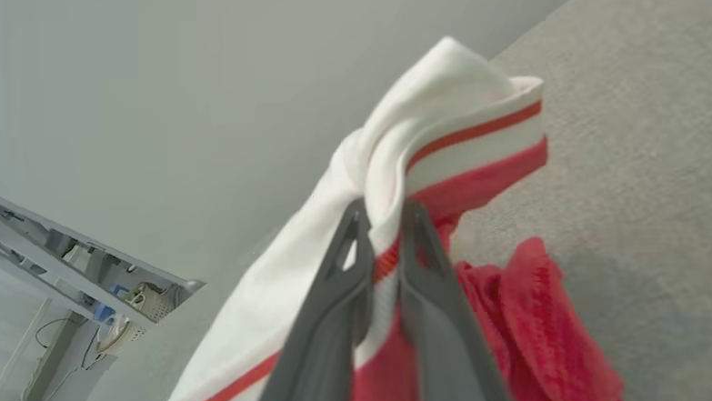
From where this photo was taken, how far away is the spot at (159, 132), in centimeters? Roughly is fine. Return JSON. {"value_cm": 67}
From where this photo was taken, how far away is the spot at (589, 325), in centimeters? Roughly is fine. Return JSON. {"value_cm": 18}
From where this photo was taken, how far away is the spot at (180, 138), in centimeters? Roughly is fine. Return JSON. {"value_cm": 68}
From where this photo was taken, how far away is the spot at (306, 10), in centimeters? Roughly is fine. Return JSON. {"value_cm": 51}
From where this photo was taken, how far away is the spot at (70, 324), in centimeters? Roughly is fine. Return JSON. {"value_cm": 314}
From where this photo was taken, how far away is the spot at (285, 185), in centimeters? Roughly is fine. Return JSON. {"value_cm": 74}
